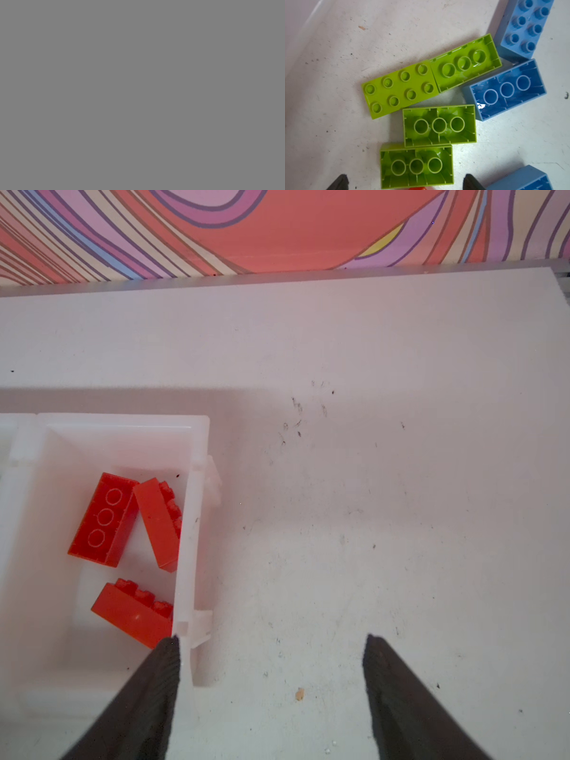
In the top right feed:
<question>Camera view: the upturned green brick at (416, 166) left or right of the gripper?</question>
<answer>It's right for the upturned green brick at (416, 166).</answer>
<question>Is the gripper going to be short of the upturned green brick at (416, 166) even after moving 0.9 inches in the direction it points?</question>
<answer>Yes.</answer>
